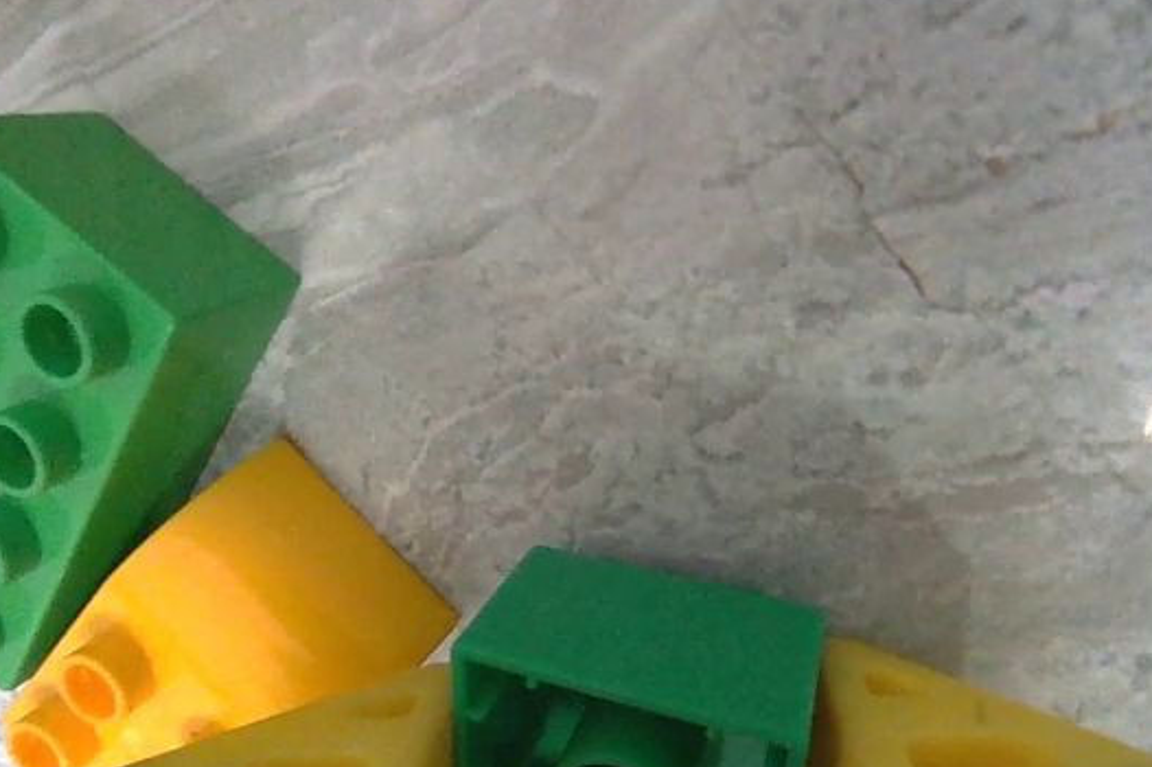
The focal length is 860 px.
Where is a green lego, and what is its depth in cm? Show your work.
Position in the image: (638, 724)
Endpoints: (454, 724), (811, 724)
Size in the image = 811 - 454 = 357 px
True size: about 3.2 cm
Distance from the camera = focal length * true size / size in the image = 860 * 3.2 / 357 = 7.7 cm
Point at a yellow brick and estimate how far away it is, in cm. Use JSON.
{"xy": [226, 636], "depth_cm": 9.4}
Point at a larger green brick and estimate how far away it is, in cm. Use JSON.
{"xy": [51, 373], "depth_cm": 8.1}
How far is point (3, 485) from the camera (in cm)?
8.7
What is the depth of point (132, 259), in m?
0.083
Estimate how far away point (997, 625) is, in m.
0.085
